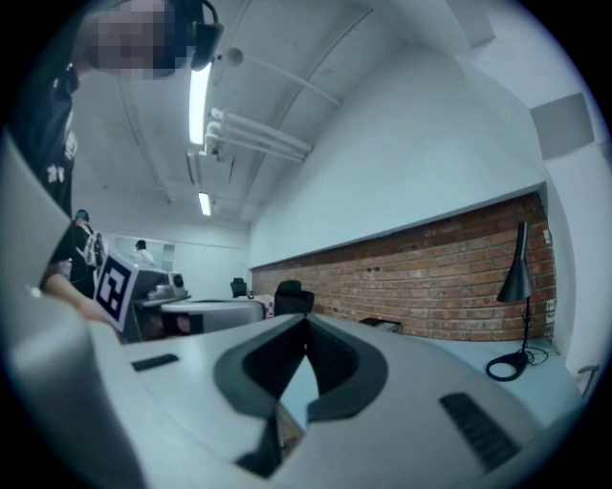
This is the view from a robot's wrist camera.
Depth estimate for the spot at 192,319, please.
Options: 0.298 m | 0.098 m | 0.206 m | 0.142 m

0.098 m

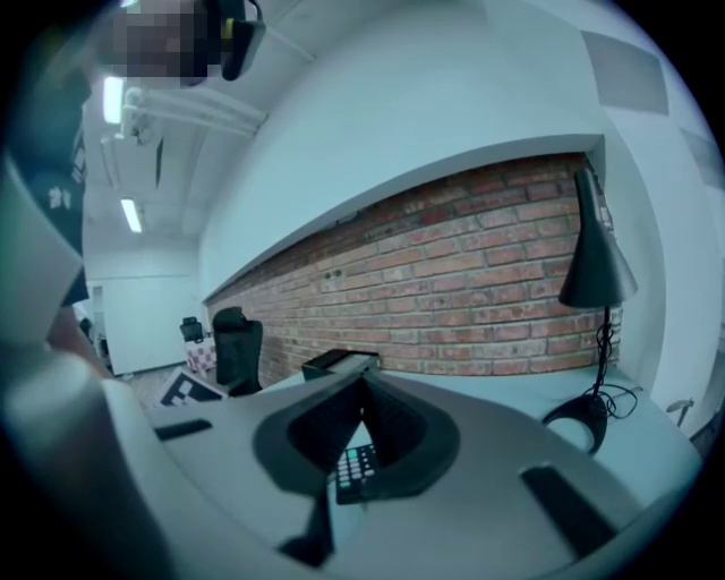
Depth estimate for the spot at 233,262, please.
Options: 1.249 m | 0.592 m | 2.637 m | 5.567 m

1.249 m

